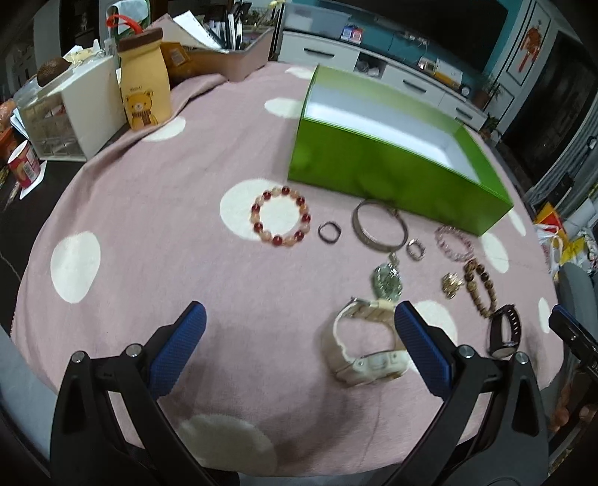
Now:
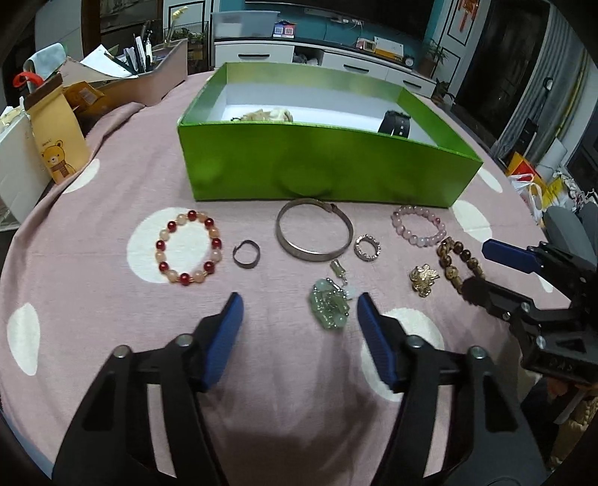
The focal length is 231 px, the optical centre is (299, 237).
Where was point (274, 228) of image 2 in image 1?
[351, 218]
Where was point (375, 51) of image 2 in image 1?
[435, 73]
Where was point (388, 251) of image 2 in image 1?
[429, 257]
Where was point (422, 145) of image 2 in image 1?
[471, 181]
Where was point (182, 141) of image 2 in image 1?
[298, 131]
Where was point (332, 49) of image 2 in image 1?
[394, 63]
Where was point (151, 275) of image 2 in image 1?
[243, 231]
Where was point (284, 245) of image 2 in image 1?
[359, 232]
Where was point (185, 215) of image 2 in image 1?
[280, 189]
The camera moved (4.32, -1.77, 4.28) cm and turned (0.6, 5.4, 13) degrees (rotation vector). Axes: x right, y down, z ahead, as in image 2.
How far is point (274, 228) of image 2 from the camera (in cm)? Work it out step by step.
In image 1: (351, 218)
Lens distortion: small
Without the rotation = (351, 218) rotated by (-0.6, -5.4, -13) degrees = (323, 212)
Disparity in x = 323 − 274 = 49 px
Pixels from centre = 323 − 299 = 24 px
Depth = (focal length × move right − pixels from centre × move ahead) ÷ disparity = (231 × 4.32 − 24 × 4.28) ÷ 49 = (997.92 − 102.72) ÷ 49 = 895.2 ÷ 49 = 18.3 cm
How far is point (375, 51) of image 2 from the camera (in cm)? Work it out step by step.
In image 1: (435, 73)
Lens distortion: too large to triangulate
Estimated depth ≈ 151.5 cm
